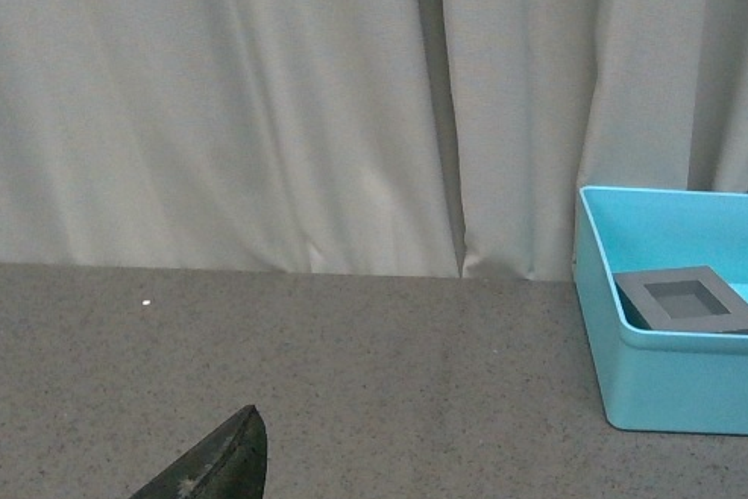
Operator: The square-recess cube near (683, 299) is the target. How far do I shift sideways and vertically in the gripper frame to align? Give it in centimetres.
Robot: Right 17.4 centimetres and down 16.8 centimetres
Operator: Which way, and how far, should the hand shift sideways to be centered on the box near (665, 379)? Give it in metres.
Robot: Right 0.139 metres
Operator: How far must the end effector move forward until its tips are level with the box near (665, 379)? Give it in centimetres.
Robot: Roughly 26.5 centimetres
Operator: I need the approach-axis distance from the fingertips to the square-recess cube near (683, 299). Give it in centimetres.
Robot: Roughly 34.4 centimetres
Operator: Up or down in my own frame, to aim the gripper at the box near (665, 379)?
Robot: Down
